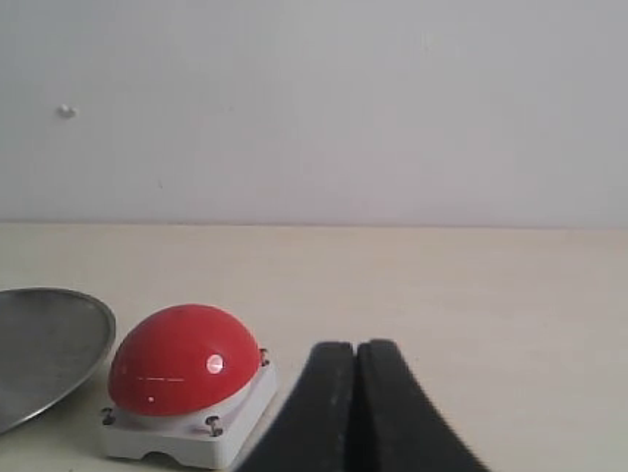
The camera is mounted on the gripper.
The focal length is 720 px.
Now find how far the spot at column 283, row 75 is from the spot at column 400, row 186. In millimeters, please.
About 157 millimeters
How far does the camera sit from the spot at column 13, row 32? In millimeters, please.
About 718 millimeters
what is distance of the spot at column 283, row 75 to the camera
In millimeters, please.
About 677 millimeters
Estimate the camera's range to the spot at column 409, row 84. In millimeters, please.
About 654 millimeters
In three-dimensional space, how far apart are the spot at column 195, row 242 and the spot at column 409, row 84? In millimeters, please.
About 263 millimeters
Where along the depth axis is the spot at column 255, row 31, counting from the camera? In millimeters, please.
About 663 millimeters
